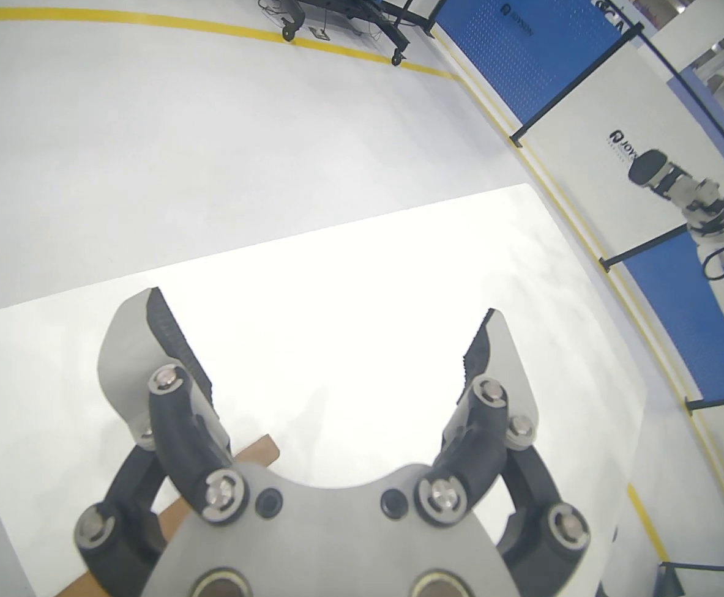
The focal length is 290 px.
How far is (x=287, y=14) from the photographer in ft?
5.46

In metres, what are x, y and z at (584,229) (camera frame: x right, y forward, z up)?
(1.991, 2.699, 0.621)

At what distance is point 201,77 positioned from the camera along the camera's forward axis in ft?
3.80

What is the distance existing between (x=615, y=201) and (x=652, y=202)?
9.74 inches

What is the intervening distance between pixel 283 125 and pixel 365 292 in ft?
4.26

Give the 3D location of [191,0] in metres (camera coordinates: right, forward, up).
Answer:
(-0.885, 1.338, 1.572)

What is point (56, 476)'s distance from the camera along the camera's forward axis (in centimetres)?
14.5

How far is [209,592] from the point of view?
1.72 inches

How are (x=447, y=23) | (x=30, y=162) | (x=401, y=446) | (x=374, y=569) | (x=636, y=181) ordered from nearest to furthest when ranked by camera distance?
(x=374, y=569) → (x=401, y=446) → (x=636, y=181) → (x=30, y=162) → (x=447, y=23)

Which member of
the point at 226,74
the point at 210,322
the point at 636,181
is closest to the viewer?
the point at 210,322

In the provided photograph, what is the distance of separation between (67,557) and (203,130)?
129.9 centimetres

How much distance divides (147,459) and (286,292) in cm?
21.0

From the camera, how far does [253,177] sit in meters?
1.09

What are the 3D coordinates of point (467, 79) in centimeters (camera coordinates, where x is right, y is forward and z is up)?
(108.7, 297.9, 224.0)

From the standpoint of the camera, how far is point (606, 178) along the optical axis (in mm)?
2467

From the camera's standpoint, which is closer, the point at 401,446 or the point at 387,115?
the point at 401,446

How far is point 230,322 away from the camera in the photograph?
23.5 centimetres

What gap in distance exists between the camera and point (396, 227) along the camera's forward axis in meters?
0.41

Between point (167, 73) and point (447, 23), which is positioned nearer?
point (167, 73)

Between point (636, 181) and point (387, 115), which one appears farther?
point (387, 115)

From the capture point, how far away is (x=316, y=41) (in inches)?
69.74

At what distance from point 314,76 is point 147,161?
1.15m

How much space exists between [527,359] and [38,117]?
4.768 ft
